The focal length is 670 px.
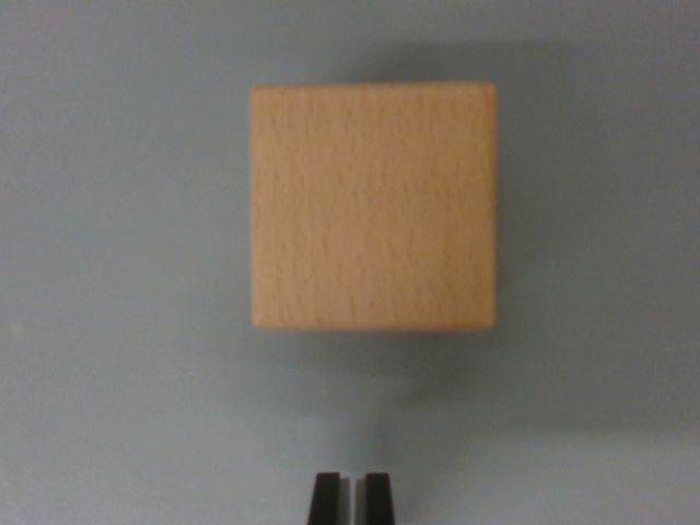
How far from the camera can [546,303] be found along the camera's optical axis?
6.36 inches

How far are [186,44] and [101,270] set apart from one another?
0.194 ft

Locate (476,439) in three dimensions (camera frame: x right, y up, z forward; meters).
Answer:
(0.030, -0.041, 0.163)

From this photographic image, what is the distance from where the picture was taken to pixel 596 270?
0.528 ft

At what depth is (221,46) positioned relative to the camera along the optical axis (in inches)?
6.42

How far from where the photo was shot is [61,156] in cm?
16.5

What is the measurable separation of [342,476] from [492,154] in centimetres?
8.9

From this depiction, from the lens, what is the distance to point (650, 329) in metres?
0.16

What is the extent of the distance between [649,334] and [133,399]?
0.13m

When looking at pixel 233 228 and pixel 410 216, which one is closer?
pixel 410 216

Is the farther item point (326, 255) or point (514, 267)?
point (514, 267)

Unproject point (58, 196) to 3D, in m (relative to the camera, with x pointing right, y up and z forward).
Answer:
(-0.073, 0.018, 0.165)

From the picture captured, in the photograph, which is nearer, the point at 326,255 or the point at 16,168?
the point at 326,255

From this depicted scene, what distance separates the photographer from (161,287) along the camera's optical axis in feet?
0.54

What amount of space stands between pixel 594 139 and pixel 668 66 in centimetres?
2.4

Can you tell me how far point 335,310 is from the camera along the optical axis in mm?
120

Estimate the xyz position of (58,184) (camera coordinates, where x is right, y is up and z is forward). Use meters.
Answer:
(-0.073, 0.021, 0.165)

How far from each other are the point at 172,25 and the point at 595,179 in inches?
4.27

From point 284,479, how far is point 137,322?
5.3 centimetres

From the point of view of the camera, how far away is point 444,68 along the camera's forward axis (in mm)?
161

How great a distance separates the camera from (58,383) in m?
0.17
